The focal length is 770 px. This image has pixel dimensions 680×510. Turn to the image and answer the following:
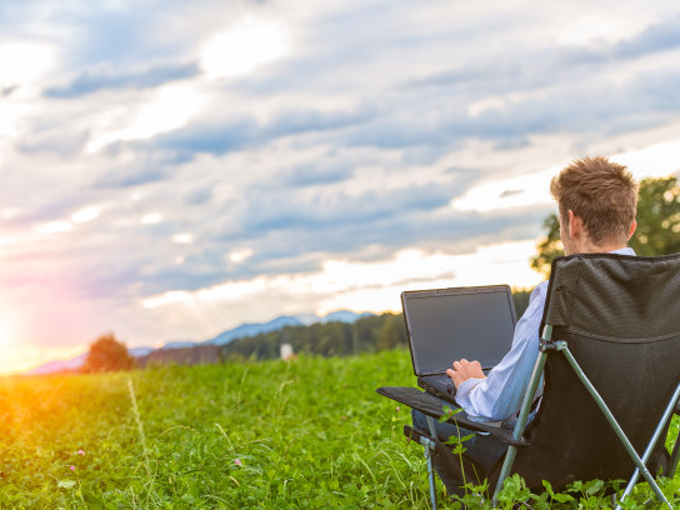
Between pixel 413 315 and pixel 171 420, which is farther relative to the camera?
pixel 171 420

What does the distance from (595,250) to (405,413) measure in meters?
3.54

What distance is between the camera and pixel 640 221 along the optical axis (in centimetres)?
3378

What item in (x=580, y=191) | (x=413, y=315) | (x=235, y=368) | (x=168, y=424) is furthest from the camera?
(x=235, y=368)

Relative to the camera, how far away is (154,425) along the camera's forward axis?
22.1 ft

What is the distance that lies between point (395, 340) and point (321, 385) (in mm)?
5786

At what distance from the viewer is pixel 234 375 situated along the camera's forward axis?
10053 mm

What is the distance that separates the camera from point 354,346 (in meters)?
12.3

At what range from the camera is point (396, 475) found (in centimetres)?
424

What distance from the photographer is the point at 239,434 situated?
231 inches

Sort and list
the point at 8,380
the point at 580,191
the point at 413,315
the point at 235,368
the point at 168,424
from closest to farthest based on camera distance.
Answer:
1. the point at 580,191
2. the point at 413,315
3. the point at 168,424
4. the point at 235,368
5. the point at 8,380

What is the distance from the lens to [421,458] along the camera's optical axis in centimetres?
457

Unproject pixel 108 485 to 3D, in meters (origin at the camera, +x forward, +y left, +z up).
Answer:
(4.43, 1.32, -1.32)

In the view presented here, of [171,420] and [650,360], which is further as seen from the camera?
[171,420]

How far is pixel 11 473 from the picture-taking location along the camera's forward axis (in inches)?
198

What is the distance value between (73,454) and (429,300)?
3077 mm

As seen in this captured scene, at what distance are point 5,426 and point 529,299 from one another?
5539 mm

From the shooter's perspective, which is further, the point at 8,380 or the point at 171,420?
the point at 8,380

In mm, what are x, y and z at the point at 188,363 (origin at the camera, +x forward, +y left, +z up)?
(11687, 2293, -1633)

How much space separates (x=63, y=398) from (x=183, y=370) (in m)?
1.97

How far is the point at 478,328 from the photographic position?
3.91 m

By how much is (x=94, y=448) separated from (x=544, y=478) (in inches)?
157

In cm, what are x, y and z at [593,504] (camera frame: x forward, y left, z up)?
(318, -104, -103)
